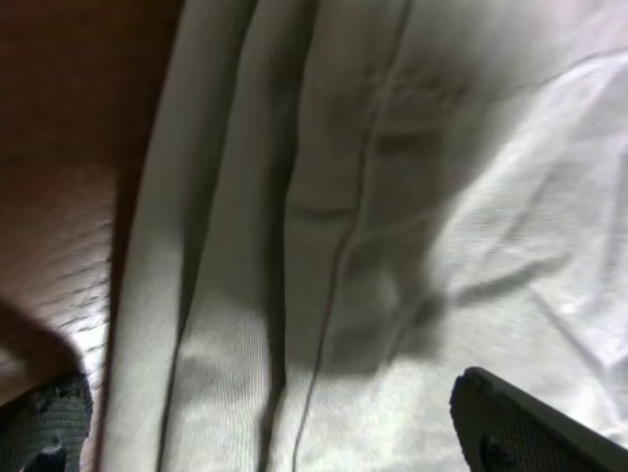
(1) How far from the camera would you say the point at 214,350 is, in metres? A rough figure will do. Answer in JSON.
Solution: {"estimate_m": 0.10}
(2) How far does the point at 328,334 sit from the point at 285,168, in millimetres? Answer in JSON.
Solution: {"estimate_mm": 45}
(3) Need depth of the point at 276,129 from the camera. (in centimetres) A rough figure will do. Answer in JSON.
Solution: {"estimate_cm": 9}
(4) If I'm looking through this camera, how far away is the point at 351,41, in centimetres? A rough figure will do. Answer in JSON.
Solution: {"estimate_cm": 9}
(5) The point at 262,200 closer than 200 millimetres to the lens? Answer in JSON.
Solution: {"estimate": true}
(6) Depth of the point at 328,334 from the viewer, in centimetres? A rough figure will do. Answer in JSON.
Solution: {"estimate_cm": 11}
